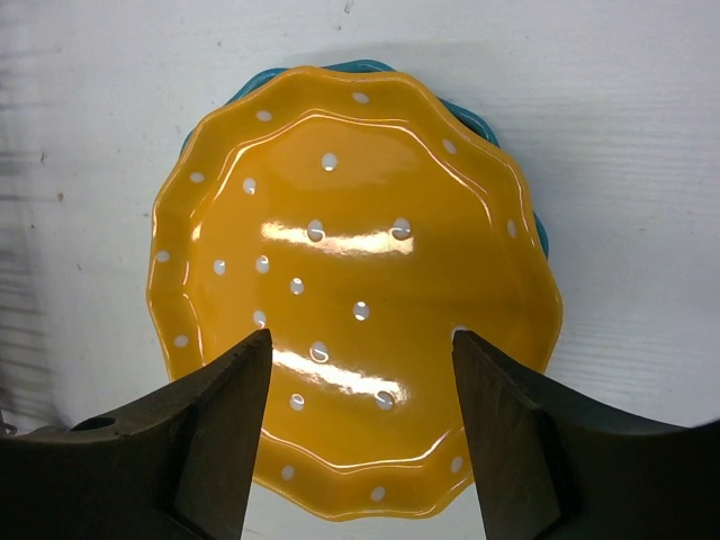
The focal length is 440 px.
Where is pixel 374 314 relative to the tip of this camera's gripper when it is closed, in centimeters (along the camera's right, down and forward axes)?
(0.6, -0.5, 4.3)

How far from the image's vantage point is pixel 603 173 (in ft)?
0.581

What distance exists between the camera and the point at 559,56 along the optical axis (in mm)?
174

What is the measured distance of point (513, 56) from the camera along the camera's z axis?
17.9 cm

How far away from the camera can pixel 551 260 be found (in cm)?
19.1

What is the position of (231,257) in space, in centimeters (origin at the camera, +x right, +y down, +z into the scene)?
(-6.4, -0.8, 21.2)

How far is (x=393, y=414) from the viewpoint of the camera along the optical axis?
0.643ft

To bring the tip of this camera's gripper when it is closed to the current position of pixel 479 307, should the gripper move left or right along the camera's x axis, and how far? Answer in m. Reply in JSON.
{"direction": "right", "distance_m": 0.047}

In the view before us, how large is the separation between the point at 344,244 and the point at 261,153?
0.179 feet

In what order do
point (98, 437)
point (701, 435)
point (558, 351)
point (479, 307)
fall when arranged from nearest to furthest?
1. point (701, 435)
2. point (98, 437)
3. point (479, 307)
4. point (558, 351)

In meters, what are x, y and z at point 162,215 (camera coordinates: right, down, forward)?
(-0.095, -0.027, 0.206)

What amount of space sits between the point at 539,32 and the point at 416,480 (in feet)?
0.623

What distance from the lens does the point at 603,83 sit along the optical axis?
17.0cm

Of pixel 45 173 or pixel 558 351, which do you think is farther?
pixel 45 173

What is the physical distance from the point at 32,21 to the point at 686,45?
33.5 centimetres

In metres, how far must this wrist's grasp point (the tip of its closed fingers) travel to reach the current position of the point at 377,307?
0.043

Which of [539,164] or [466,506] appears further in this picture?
[466,506]

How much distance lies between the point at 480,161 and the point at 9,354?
1.240 feet

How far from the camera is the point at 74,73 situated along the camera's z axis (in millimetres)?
257

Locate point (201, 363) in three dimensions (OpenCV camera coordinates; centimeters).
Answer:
(-8.7, 4.8, 23.3)

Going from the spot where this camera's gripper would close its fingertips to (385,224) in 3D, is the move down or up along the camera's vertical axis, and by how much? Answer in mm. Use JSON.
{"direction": "up", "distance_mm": 43}

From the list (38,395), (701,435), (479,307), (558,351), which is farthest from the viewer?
(38,395)

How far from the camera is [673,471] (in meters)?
0.047

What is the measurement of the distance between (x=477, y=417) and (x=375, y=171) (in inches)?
4.10

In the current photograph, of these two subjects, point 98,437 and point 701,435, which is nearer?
point 701,435

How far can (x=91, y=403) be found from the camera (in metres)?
0.316

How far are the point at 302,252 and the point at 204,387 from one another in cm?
10.9
